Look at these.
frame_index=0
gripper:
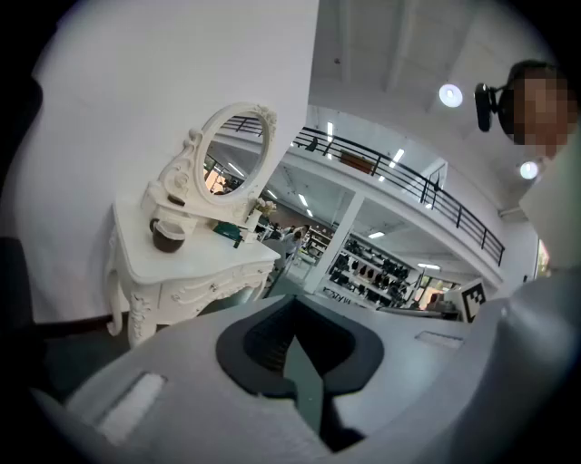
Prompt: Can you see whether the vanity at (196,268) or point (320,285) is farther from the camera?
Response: point (320,285)

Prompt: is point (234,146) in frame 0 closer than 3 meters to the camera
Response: no

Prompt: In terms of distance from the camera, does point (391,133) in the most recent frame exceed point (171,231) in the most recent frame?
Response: yes

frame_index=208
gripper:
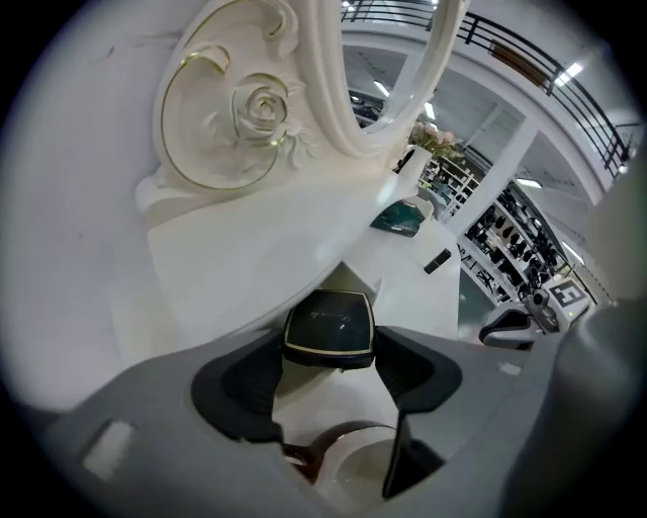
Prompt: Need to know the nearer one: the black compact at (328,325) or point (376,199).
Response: the black compact at (328,325)

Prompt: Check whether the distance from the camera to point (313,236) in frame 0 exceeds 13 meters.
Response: no

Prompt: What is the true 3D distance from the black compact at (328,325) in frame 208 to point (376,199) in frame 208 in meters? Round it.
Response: 0.3 meters

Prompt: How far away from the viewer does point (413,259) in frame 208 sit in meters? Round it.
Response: 0.4 meters

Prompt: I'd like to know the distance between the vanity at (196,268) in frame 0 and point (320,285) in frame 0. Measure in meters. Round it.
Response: 2.9 meters

